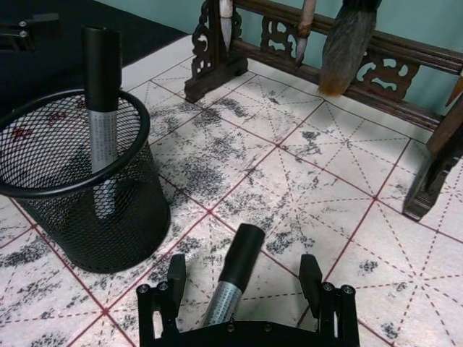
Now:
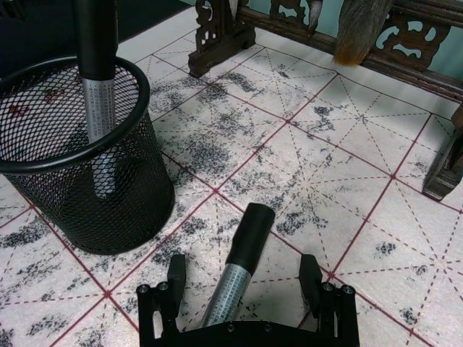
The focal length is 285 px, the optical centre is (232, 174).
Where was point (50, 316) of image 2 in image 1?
[49, 333]
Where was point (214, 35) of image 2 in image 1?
[209, 64]
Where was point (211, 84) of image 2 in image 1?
[206, 109]
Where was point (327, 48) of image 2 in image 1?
[312, 78]
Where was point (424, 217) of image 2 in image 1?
[403, 236]
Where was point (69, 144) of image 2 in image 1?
[69, 164]
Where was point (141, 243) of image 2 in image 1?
[138, 262]
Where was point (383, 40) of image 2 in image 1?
[363, 73]
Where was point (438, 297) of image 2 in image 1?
[416, 312]
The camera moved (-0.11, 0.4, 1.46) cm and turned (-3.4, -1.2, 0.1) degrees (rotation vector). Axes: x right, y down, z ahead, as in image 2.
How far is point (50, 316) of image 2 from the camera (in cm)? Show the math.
Same point in image 1: (49, 333)
Lens distortion: small
Corrected for the turn = (49, 333) rotated by (3.4, 1.2, -0.1) degrees = (63, 310)
Disparity in x = 63 - 50 = 13 px
Pixels from centre = 63 - 232 = -169 px
Depth = (focal length · move right - pixels from centre · move ahead) / disparity = (285 · (-0.11) - (-169) · 1.46) / 13 = (-31.35 - (-246.74)) / 13 = 215.39 / 13 = 16.6 cm
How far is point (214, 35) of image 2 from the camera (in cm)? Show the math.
Same point in image 1: (209, 64)
Lens distortion: small
Corrected for the turn = (209, 64) rotated by (3.4, 1.2, -0.1) degrees = (214, 44)
Disparity in y = 44 - 35 = 9 px, too small to triangulate
Estimated depth ≈ 30.9 cm
